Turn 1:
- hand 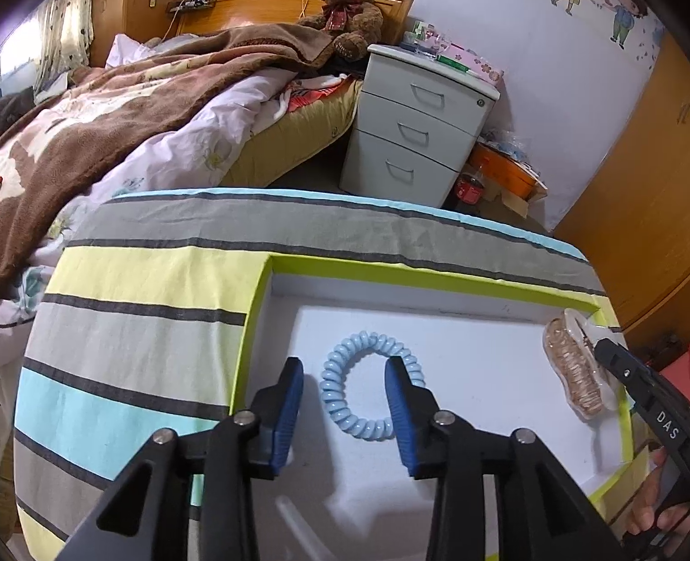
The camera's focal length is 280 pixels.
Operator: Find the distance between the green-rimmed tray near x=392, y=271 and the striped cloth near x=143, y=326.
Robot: Roughly 0.141 m.
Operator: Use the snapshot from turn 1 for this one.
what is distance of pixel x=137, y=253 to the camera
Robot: Roughly 0.150 m.
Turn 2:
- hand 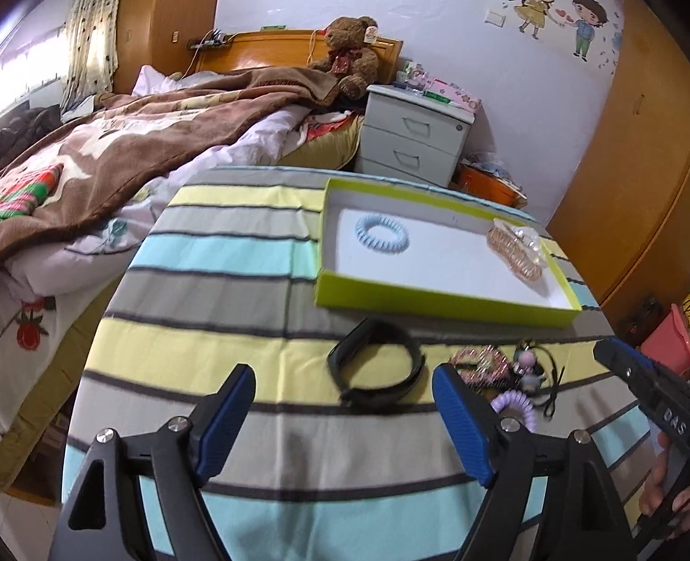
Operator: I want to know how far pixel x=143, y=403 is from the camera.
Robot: Roughly 0.125 m.
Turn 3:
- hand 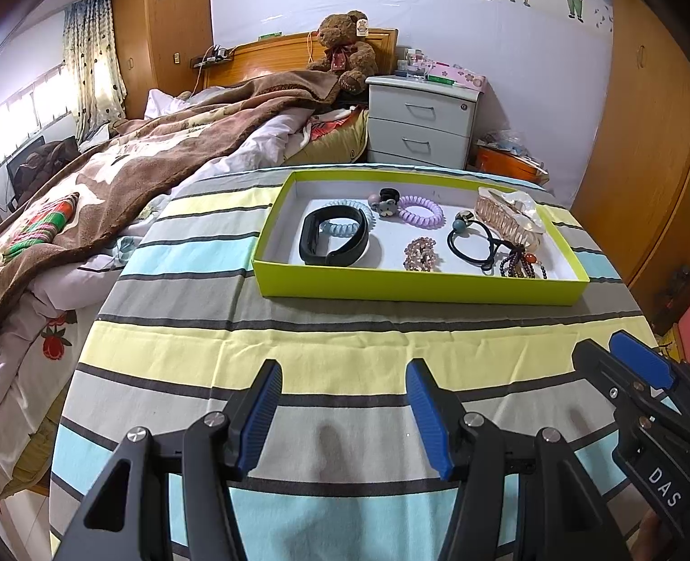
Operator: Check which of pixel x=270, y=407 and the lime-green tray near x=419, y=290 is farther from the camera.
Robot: The lime-green tray near x=419, y=290.
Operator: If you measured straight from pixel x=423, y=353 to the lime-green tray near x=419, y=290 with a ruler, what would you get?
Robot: Roughly 0.043 m.
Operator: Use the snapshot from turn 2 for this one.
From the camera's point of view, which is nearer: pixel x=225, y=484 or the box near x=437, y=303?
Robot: Pixel x=225, y=484.
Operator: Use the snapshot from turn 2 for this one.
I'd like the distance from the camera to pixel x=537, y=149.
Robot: Roughly 1.042 m.
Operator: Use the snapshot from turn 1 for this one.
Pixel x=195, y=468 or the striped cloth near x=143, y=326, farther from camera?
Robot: The striped cloth near x=143, y=326.
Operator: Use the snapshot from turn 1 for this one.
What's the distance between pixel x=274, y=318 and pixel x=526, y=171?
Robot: Roughly 1.148 m.
